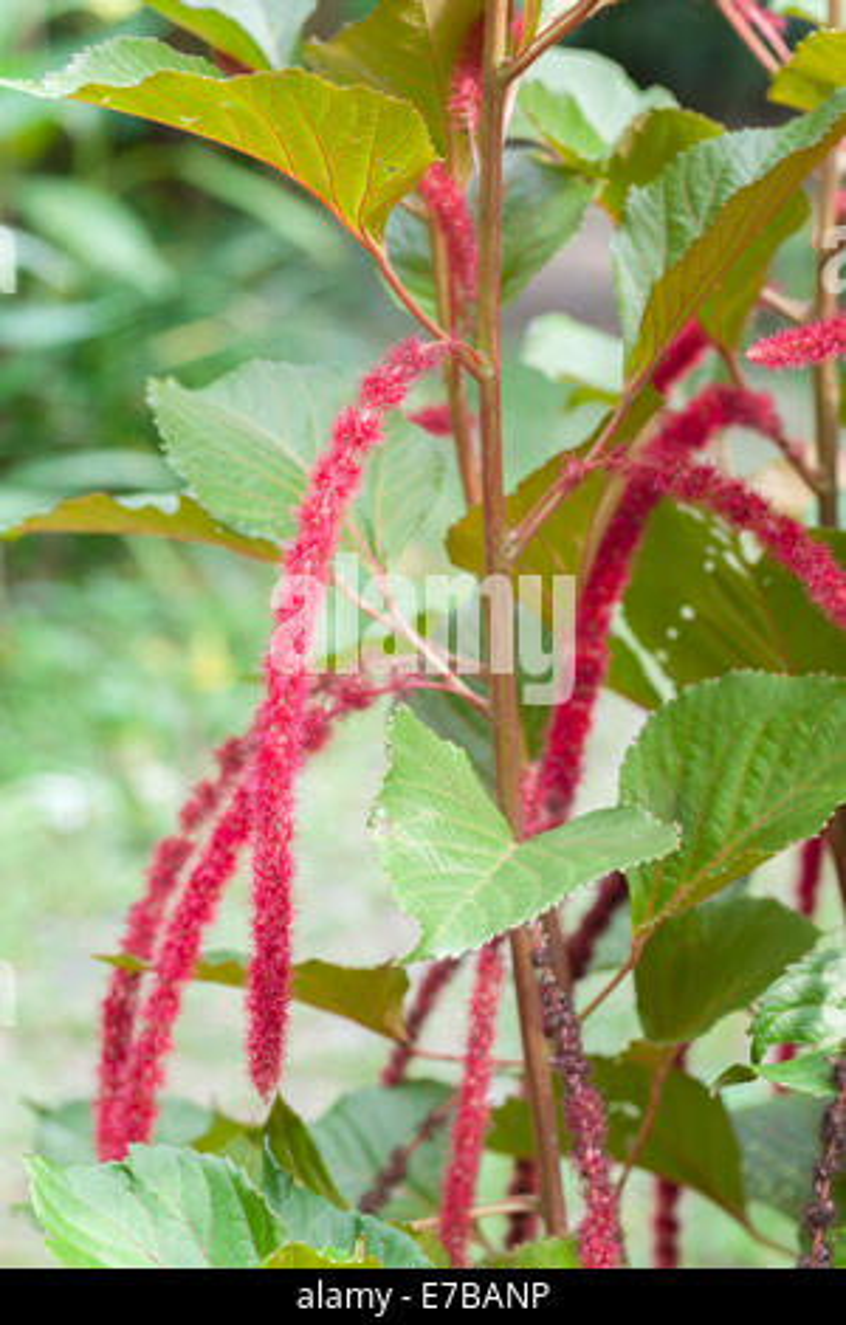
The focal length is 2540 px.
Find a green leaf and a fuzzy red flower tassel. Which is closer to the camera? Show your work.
Green leaf: pixel (317, 988), depth ≈ 110.5 cm
Fuzzy red flower tassel: pixel (294, 694), depth ≈ 86.3 cm
Depths: 86.3 < 110.5
Answer: fuzzy red flower tassel
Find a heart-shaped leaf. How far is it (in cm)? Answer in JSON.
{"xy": [480, 847], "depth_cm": 91.0}
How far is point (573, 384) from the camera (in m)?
1.416
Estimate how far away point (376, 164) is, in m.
0.923
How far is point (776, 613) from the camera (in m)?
1.156
